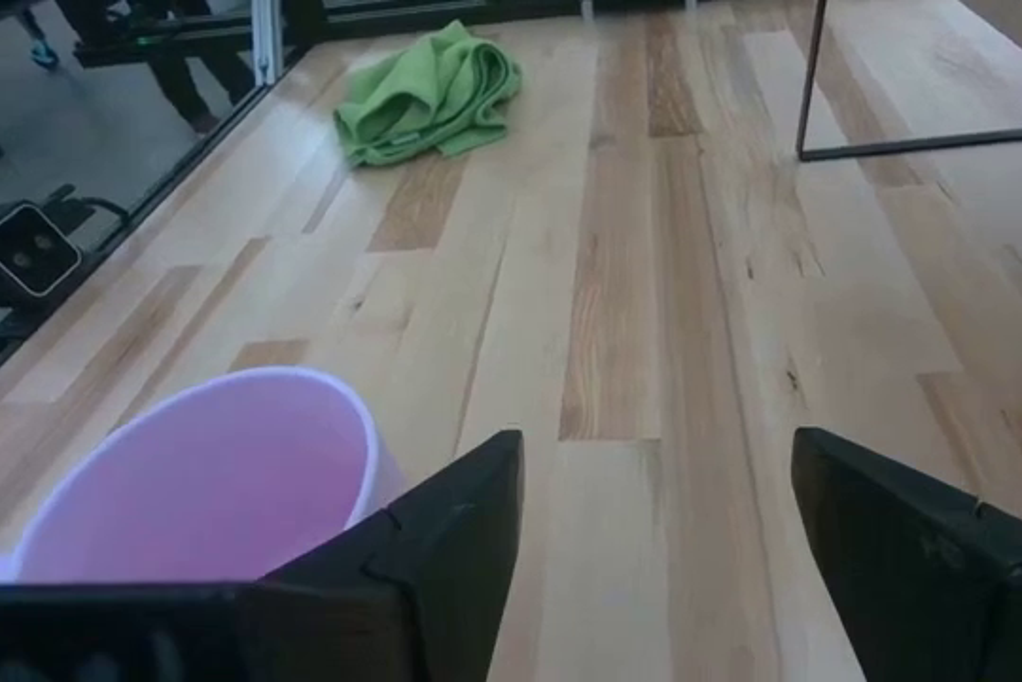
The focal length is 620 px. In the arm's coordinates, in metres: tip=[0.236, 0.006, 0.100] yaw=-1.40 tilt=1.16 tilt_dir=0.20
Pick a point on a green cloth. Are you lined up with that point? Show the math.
Green cloth: at (422, 97)
Spot straight below the gripper: (661, 679)
Error right in the picture ≈ -0.143 m
Error up in the picture ≈ 0.373 m
Picture right, in the arm's axes = (cos(yaw), sin(yaw)) = (cos(-1.40), sin(-1.40)) = (0.170, -0.985)
Picture up, in the arm's axes = (-sin(yaw), cos(yaw)) = (0.985, 0.170)
Move = error right × picture right + error up × picture up = -0.143 × (0.170, -0.985) + 0.373 × (0.985, 0.170) = (0.343, 0.204) m
New position = tip + move = (0.236, 0.006) + (0.343, 0.204) = (0.579, 0.210) m
Length of the move = √(0.343² + 0.204²) = 0.399 m
Lined up (within 0.02 m)? 0.399 ≥ 0.02, so no
